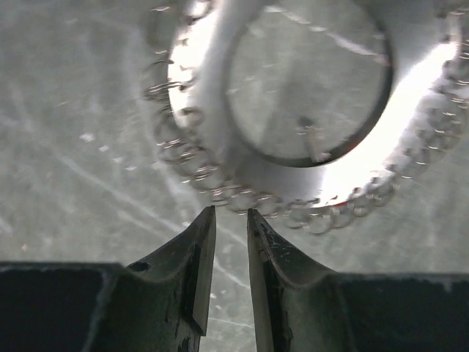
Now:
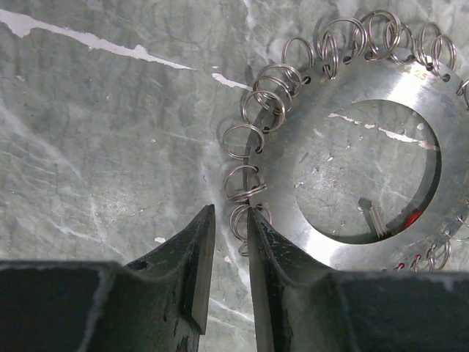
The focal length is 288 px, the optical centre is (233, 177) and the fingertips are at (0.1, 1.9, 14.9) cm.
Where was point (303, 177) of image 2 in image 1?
[236, 83]
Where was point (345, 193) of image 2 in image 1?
[284, 109]
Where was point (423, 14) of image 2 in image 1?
out of view
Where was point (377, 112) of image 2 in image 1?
[328, 12]
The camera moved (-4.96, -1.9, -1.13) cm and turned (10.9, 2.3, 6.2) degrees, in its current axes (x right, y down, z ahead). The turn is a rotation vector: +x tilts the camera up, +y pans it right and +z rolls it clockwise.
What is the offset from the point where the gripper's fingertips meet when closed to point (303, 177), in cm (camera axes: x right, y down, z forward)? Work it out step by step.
In image 1: (236, 83)
Lens distortion: small
With the camera's turn undone = (236, 83) rotated by (-10.9, -2.3, -6.2) degrees = (218, 141)
Parallax in x = 218 - 303 = -85 px
Pixels from centre = 218 - 233 = -15 px
Depth = (focal length * move right - pixels from centre * move ahead) / parallax = (288 * (-4.96) - (-15) * (-1.13)) / (-85) = (-1428.48 - 16.95) / (-85) = -1445.43 / (-85) = 17.0 cm
Right of the camera = (x - centre x) * depth / focal length = (303 - 233) * 17.0 / 288 = 4.1 cm
Down from the camera = (y - centre y) * depth / focal length = (177 - 177) * 17.0 / 288 = 0.0 cm
Offset = (right, down, depth) - fingertips = (4.1, 0.0, 17.0) - (0.1, 1.9, 14.9) = (4.0, -1.9, 2.1) cm
If I closed now, would that point be between the fingertips? no
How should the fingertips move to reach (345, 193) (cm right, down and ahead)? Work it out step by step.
In image 1: (284, 109)
Lens distortion: small
With the camera's turn undone = (284, 109) rotated by (-10.9, -2.3, -6.2) degrees = (266, 161)
Parallax in x = 266 - 345 = -79 px
Pixels from centre = 266 - 233 = 33 px
Depth = (focal length * move right - pixels from centre * move ahead) / parallax = (288 * (-4.96) - 33 * (-1.13)) / (-79) = (-1428.48 - (-37.29)) / (-79) = -1391.19 / (-79) = 17.6 cm
Right of the camera = (x - centre x) * depth / focal length = (345 - 233) * 17.6 / 288 = 6.8 cm
Down from the camera = (y - centre y) * depth / focal length = (193 - 177) * 17.6 / 288 = 1.0 cm
Offset = (right, down, depth) - fingertips = (6.8, 1.0, 17.6) - (0.1, 1.9, 14.9) = (6.7, -0.9, 2.7) cm
If I closed now, would that point be between the fingertips? no
